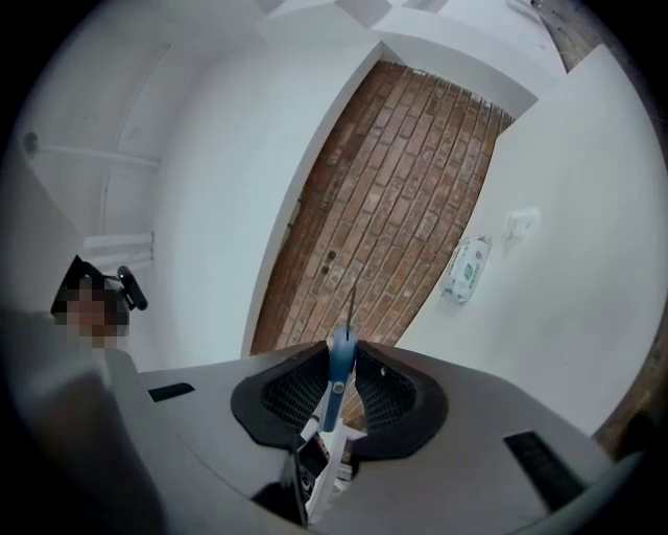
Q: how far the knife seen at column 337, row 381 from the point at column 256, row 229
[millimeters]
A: It's about 627 mm.
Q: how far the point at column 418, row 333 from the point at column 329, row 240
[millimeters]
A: It's about 496 mm.
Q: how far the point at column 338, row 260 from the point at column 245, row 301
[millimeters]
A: It's about 462 mm.
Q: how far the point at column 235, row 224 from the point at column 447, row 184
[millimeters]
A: It's about 891 mm.
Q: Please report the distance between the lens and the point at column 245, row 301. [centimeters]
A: It's about 65.0 cm away.
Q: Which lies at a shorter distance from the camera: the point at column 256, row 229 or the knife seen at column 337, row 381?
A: The knife seen at column 337, row 381 sits closer.
